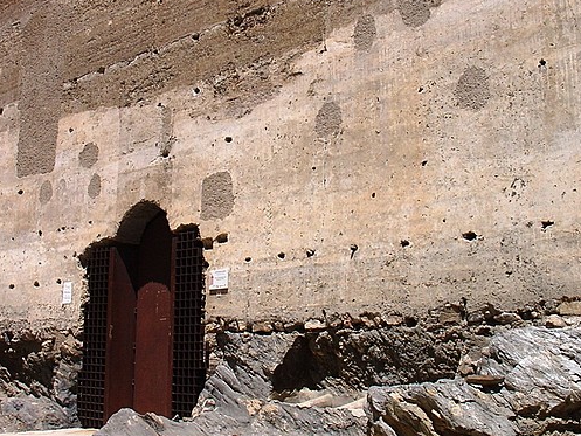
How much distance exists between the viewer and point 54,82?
33.7ft

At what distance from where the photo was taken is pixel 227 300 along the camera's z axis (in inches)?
314

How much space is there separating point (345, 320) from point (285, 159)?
62.9 inches

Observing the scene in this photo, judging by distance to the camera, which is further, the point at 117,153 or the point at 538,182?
the point at 117,153

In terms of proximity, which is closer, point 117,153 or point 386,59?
point 386,59

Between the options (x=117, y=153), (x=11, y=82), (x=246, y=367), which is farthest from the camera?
(x=11, y=82)

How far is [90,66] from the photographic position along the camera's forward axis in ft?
32.4

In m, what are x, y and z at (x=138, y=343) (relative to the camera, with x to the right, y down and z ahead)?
(-1.63, 1.34, 9.10)

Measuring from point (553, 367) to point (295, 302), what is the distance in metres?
2.97

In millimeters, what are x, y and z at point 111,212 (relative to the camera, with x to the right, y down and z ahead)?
(-1957, -62, 9183)

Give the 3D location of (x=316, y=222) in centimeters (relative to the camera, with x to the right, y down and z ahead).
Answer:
(22, 4, 738)

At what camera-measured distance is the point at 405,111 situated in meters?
6.93

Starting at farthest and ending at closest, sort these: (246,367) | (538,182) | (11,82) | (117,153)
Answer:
(11,82) > (117,153) > (246,367) > (538,182)

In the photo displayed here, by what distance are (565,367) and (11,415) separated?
661 centimetres

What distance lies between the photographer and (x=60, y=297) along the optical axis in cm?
958

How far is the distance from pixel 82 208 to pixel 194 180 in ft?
5.90

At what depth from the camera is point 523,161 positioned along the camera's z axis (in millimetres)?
6203

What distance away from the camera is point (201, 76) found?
28.2 feet

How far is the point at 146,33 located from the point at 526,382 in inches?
242

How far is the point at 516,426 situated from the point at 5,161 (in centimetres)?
803

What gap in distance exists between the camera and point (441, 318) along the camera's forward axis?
6452 millimetres

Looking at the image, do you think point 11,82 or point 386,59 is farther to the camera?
point 11,82

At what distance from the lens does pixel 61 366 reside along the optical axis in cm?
940
